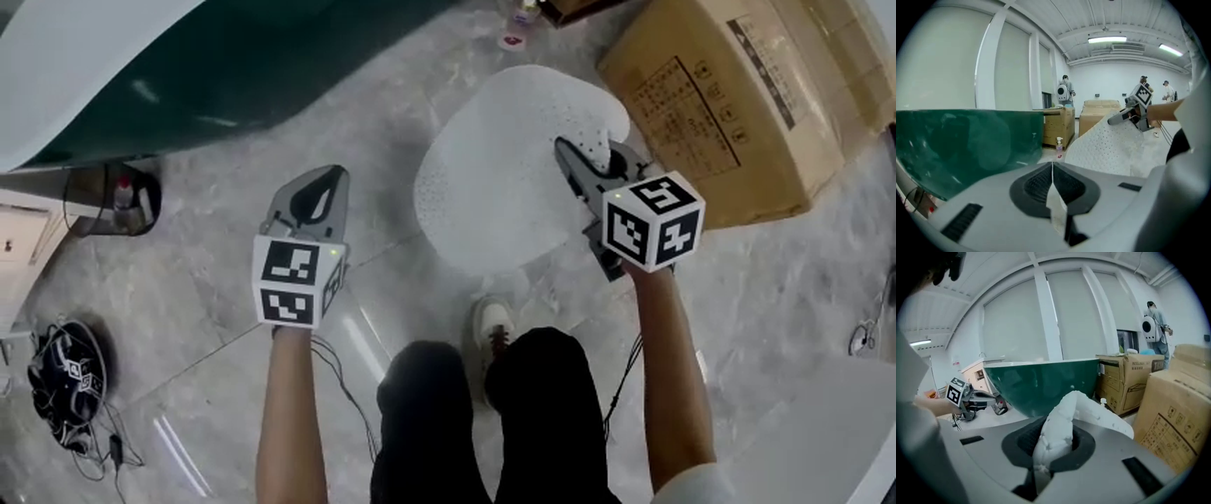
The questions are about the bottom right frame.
**What's the depth of the point at (1074, 373) in this frame in centimeters? Round it. Tell me briefly.**
About 52cm from the camera.

**distance camera the point at (1104, 318)
In centimeters, please. Round it. Tell me briefly.**
84cm.

**Estimate the camera's range to the point at (1000, 370). In centimeters, please. Round it. Tell me briefly.**
49cm from the camera.

**Estimate the distance between the camera and the point at (987, 360). In centimeters, please. Round it. Answer in a sentence.**
Its depth is about 82cm.

**Depth to the point at (1004, 380), please. In centimeters, please. Round it. Tell me briefly.**
Estimated at 52cm.

